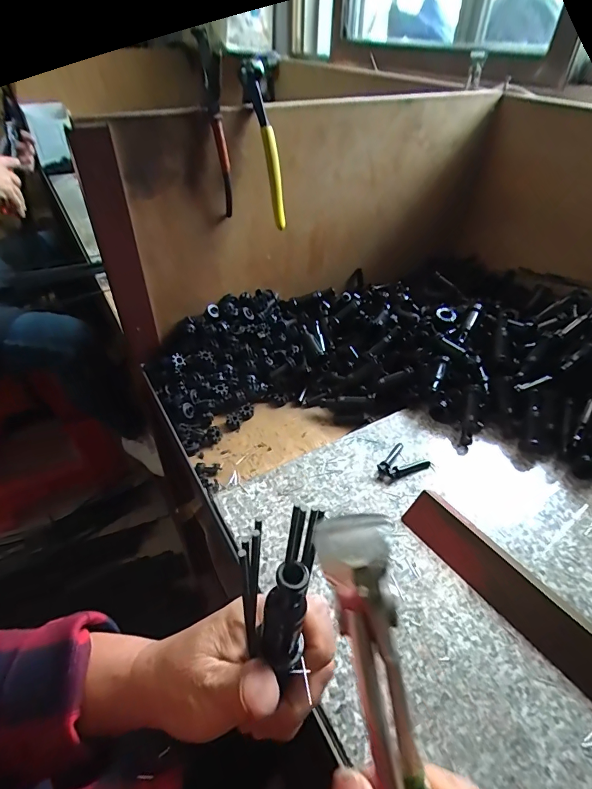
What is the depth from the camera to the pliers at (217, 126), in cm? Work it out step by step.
Opposite edges: (197, 26), (231, 216)
Real size across the view ≈ 19.6 cm
Size in the image = sqrt((231 - 197)^2 + (216 - 26)^2) = 193 px
Focal length ≈ 420 px
Distance from the camera = focal length * real size / size in the image = 420 * 19.6 / 193 = 42.7 cm
